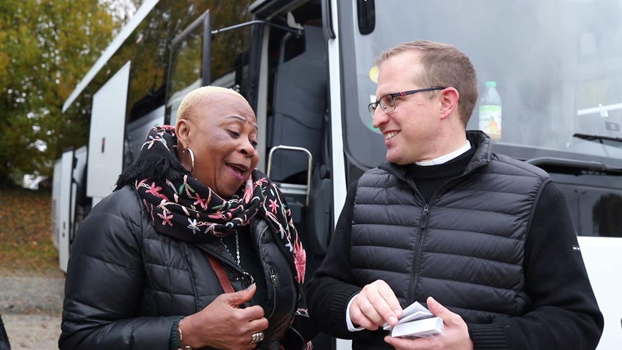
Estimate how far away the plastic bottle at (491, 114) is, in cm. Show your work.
Edges: (492, 80), (492, 139)
Actual size ≈ 26.8 cm
Size in pixels = 139 - 80 = 59 px
Focal length ≈ 630 px
Distance = focal length · actual size / size in pixels = 630 · 26.8 / 59 = 286.2 cm
